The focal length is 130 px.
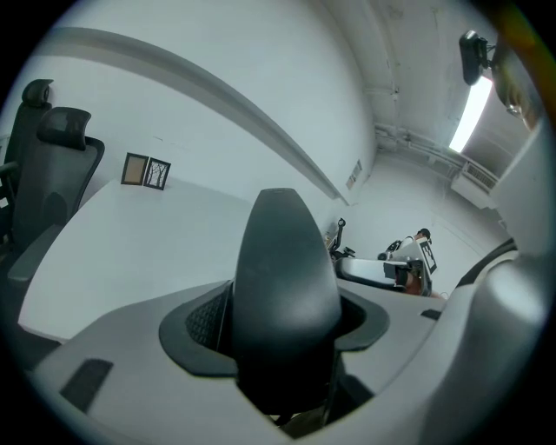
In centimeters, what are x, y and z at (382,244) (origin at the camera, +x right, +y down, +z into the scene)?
(203.0, 47.5, 212.0)

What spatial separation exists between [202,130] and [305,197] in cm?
141.3

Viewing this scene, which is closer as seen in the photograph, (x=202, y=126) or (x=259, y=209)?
(x=259, y=209)

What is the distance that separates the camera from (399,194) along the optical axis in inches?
80.63

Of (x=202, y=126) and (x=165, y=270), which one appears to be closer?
(x=165, y=270)

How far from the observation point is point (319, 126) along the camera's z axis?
1.094m

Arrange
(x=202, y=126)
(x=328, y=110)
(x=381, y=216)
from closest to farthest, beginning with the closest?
(x=202, y=126), (x=328, y=110), (x=381, y=216)

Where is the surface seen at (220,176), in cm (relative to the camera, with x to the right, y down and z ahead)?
(-45.3, -34.9, 95.3)

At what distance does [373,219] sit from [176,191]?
9.988 ft

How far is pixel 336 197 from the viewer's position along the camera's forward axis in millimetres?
2337

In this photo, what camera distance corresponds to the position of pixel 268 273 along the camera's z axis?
8.4cm

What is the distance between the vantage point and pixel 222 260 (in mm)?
388

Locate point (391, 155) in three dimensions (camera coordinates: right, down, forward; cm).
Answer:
(254.3, -146.2, 220.6)

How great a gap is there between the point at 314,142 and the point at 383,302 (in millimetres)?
1409

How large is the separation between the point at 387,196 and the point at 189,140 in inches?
126.45

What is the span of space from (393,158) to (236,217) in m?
3.411

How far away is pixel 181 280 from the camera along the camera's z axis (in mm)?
246

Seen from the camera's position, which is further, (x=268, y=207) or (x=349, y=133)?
(x=349, y=133)

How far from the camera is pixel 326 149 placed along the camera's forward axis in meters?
1.316

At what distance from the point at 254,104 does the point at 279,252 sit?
998 mm

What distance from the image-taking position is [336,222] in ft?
8.849

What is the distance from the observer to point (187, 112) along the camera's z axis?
582 mm

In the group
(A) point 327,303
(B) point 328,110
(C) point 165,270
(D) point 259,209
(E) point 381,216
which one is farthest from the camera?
(E) point 381,216
